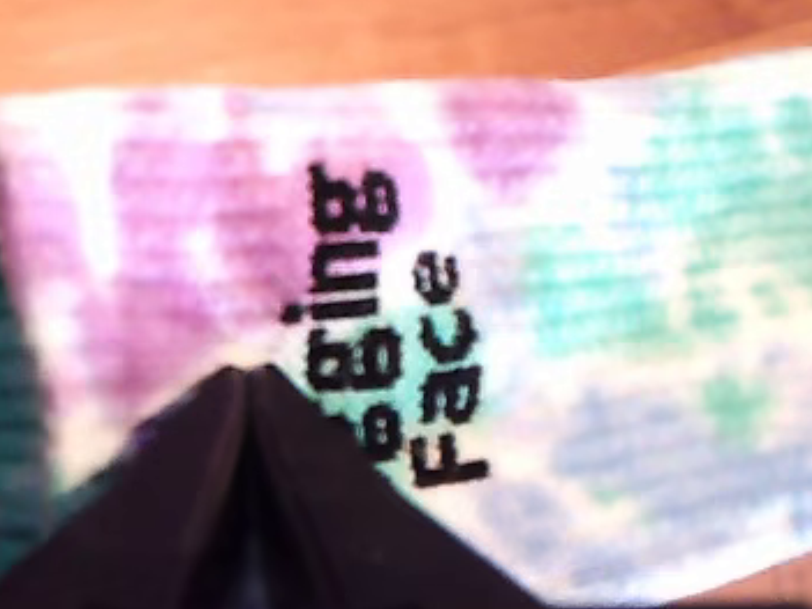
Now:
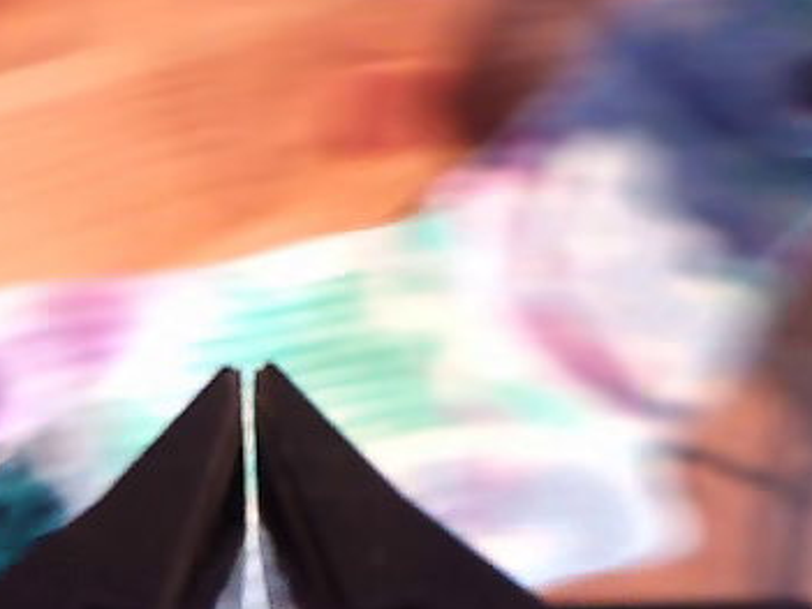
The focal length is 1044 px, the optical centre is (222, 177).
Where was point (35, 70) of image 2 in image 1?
out of view
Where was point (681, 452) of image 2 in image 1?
out of view
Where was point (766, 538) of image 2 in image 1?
out of view
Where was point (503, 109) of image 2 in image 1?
out of view
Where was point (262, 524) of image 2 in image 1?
on the gripper
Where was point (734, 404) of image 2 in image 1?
out of view
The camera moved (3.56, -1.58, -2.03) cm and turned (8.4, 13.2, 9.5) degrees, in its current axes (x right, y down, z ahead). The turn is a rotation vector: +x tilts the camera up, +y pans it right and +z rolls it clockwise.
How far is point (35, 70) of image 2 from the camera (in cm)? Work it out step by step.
In image 1: out of view, so can't triangulate
Estimated depth ≈ 20.7 cm
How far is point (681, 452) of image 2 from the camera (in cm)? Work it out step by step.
In image 1: out of view, so can't triangulate
Estimated depth ≈ 25.4 cm
